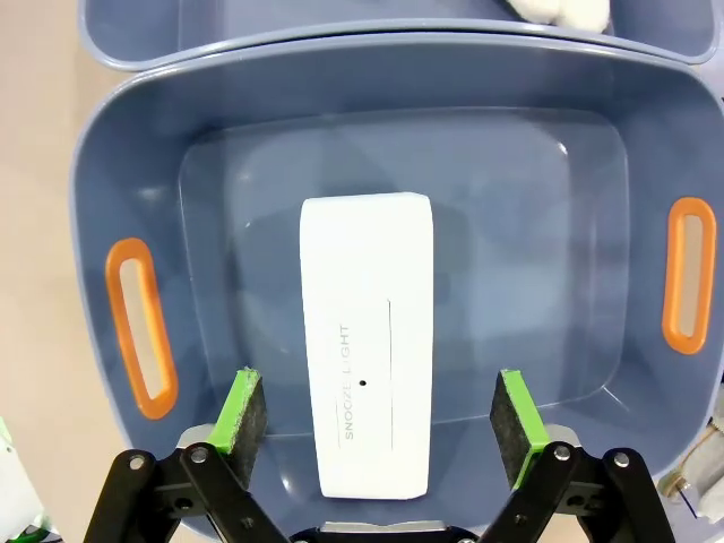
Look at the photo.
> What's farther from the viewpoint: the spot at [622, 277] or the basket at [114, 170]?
the spot at [622, 277]
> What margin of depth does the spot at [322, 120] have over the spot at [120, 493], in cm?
The gap is 12.9 cm.
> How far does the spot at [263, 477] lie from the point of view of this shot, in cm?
Approximately 20.1 cm.
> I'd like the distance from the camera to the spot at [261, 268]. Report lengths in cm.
Roughly 22.1 cm.
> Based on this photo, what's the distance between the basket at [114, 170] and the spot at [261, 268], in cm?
It's about 9.8 cm.
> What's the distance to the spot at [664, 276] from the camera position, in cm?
Maybe 18.9 cm.
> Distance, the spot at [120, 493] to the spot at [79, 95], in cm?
Close to 25.2 cm.
